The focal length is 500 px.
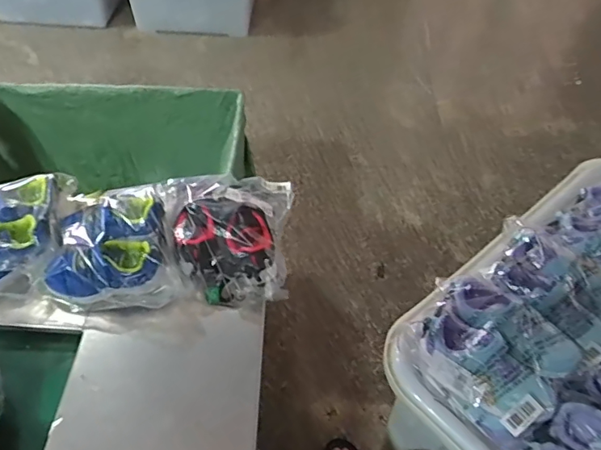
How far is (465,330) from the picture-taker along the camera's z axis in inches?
28.81

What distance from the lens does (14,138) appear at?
1.257 meters

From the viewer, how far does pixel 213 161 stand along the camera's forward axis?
1.294m

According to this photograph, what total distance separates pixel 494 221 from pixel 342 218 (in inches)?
26.12

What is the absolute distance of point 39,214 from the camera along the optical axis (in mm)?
689

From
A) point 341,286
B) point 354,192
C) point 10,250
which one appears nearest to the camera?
point 10,250

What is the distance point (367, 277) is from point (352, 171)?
0.551 m

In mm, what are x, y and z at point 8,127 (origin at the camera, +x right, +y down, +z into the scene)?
(-754, -254, 1231)

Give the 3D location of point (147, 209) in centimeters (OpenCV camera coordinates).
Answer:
(-22.0, -2.3, 69.8)

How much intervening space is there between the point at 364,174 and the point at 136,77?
3.781 ft

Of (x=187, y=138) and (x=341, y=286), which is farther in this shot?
(x=341, y=286)

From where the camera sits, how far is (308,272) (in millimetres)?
1661

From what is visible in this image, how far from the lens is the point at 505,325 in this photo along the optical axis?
2.340ft

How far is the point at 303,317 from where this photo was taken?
1.547 m

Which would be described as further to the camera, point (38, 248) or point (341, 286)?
point (341, 286)

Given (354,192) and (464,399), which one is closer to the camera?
(464,399)

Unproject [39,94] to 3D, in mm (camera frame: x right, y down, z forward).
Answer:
(-631, -316, 1160)

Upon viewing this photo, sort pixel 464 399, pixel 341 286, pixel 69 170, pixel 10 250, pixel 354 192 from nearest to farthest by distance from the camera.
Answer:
pixel 10 250
pixel 464 399
pixel 69 170
pixel 341 286
pixel 354 192

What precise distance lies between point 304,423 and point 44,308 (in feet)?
2.790

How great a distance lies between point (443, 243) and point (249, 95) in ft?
3.482

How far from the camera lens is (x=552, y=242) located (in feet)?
2.832

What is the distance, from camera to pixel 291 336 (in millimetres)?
1489

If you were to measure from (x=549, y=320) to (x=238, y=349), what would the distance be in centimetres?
45.7
